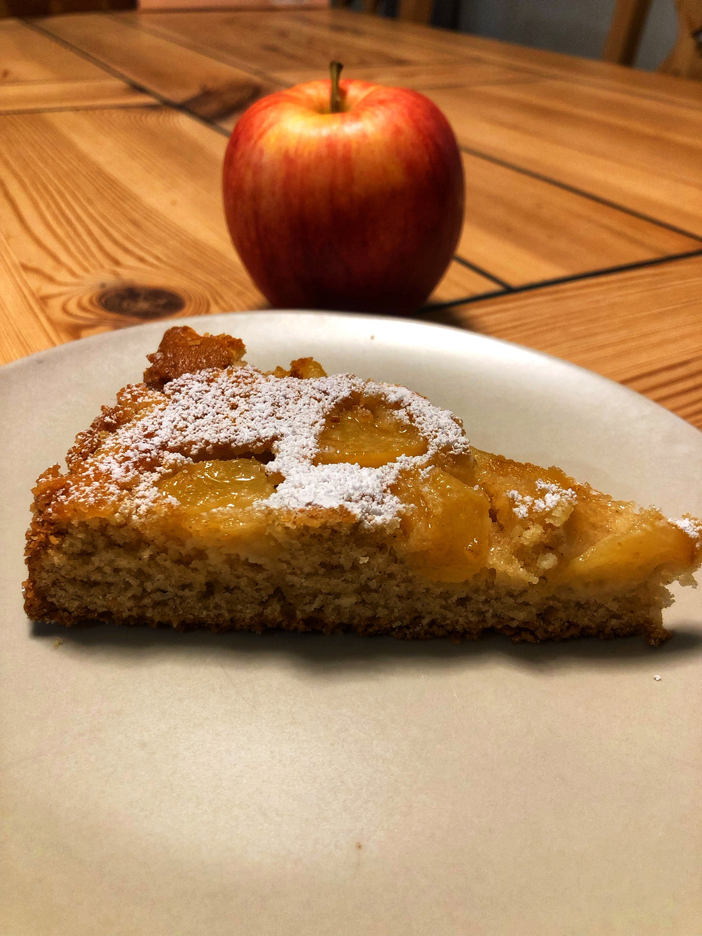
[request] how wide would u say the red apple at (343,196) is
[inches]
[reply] 2.7 inches
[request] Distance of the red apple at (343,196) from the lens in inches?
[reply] 12.4 inches
